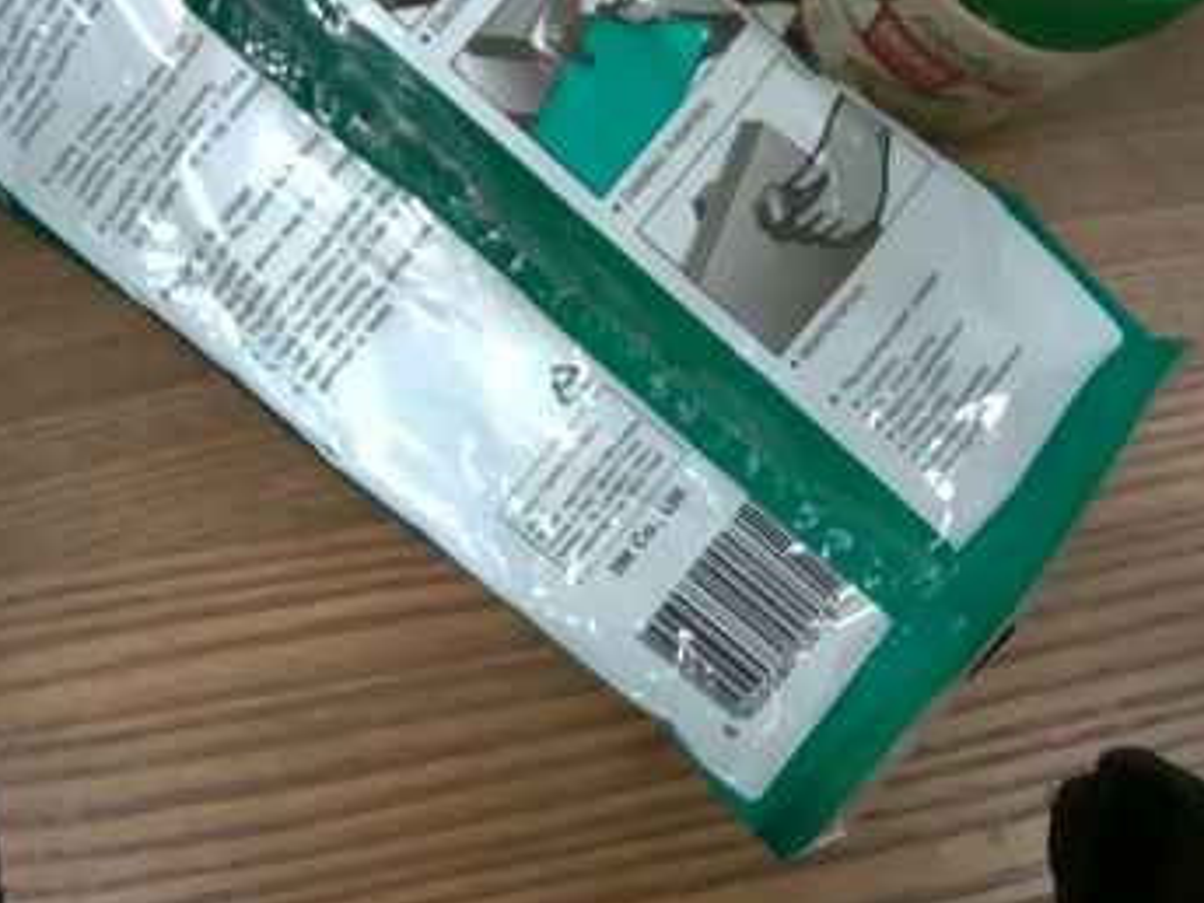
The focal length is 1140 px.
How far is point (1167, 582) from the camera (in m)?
0.28
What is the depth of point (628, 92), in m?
0.22
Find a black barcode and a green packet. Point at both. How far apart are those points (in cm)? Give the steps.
Black barcode: pixel (743, 614), depth ≈ 23.1 cm
Green packet: pixel (722, 369), depth ≈ 22.4 cm
Offset across the image ≈ 5.0 cm
Depth offset = 23.1 - 22.4 = 0.7 cm
Distance = sqrt(offset across the image^2 + depth offset^2) = sqrt(5.0^2 + 0.7^2) = 5.0 cm
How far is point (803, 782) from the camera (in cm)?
23.7
